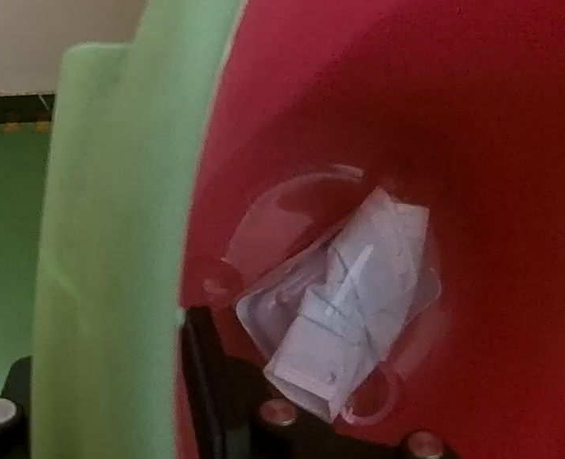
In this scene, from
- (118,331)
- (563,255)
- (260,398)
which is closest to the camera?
(118,331)

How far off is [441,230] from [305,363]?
0.10m

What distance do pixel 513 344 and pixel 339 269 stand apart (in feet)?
0.35

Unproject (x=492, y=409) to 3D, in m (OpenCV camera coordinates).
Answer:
(0.116, 0.093, 0.232)

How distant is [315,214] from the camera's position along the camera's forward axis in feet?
0.79

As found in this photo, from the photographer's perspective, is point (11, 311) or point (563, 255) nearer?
point (563, 255)

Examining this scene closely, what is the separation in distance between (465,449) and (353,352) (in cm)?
8.8

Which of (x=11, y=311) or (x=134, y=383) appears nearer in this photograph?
(x=134, y=383)

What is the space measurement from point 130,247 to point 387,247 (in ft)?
0.64

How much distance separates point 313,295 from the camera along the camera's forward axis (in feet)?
0.73

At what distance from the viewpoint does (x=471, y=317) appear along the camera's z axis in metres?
0.26

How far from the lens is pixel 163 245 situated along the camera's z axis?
51 millimetres

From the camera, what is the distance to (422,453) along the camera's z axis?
76mm

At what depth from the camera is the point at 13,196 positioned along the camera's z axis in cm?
60.9

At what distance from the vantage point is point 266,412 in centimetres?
8.3

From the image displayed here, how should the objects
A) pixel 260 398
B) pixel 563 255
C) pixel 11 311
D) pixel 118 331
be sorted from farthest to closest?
1. pixel 11 311
2. pixel 563 255
3. pixel 260 398
4. pixel 118 331

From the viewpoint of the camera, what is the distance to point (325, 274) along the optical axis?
0.743 feet

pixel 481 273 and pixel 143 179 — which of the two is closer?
pixel 143 179

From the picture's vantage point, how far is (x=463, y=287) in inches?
10.25

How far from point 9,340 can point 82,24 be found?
0.45 metres

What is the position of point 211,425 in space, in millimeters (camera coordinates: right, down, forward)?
(-10, 33, 79)

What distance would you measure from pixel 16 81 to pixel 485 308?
52.2cm

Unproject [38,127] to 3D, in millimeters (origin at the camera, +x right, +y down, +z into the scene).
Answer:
(-339, -143, 623)
